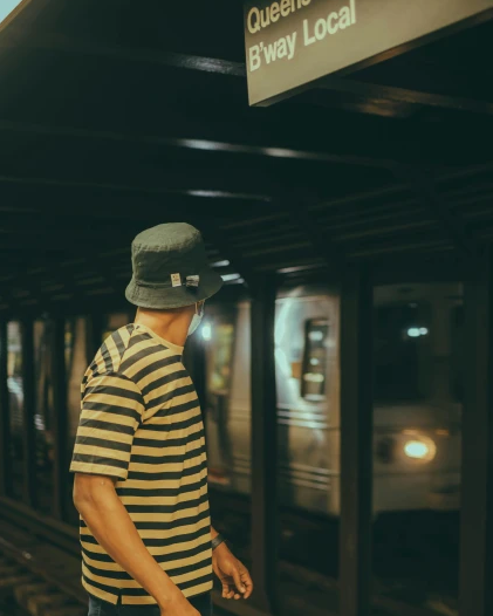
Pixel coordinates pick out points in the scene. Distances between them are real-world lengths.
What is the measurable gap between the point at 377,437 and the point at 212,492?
116 inches

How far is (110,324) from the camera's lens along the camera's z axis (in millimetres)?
10796

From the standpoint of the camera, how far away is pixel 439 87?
139 inches

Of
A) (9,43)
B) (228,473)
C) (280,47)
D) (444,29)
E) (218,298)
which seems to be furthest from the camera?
(228,473)

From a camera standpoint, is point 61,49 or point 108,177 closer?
point 61,49

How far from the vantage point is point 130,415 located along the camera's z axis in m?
2.20

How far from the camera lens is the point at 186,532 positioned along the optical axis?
91.1 inches

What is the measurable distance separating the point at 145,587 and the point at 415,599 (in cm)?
610

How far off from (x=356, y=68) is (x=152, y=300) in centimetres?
85

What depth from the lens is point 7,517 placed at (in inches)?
447

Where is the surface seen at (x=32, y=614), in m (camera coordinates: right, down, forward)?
(-2.00, 2.86, 7.83)

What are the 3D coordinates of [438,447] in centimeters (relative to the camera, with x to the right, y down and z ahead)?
(183, 133, 815)

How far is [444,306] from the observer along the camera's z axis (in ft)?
27.0

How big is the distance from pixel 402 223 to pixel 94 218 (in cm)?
299

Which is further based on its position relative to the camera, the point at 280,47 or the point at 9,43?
the point at 9,43

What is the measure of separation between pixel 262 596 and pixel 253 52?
16.5ft

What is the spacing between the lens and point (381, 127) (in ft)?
15.1

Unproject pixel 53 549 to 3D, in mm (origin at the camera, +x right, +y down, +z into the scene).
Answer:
(-2229, 2790, 9716)

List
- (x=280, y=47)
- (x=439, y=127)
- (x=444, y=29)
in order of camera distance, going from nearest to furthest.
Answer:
(x=444, y=29) < (x=280, y=47) < (x=439, y=127)

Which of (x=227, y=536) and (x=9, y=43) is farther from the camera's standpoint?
(x=227, y=536)

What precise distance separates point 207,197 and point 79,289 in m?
3.36

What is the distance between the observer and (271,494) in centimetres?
672

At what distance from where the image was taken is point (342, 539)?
19.4ft
